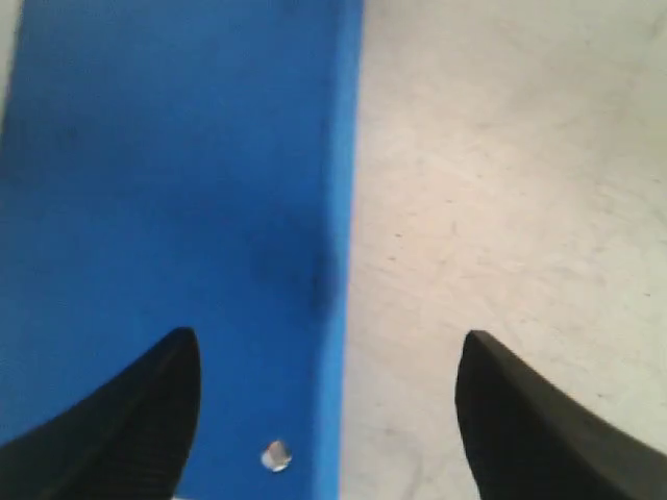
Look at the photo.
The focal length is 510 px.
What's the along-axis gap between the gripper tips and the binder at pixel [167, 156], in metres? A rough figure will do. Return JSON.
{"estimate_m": 0.09}
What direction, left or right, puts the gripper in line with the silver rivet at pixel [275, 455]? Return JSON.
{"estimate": "left"}
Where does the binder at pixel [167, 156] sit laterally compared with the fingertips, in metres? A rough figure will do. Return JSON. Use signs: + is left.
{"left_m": 0.06}
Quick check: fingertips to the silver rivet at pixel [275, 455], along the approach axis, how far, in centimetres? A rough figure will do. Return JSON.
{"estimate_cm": 2}
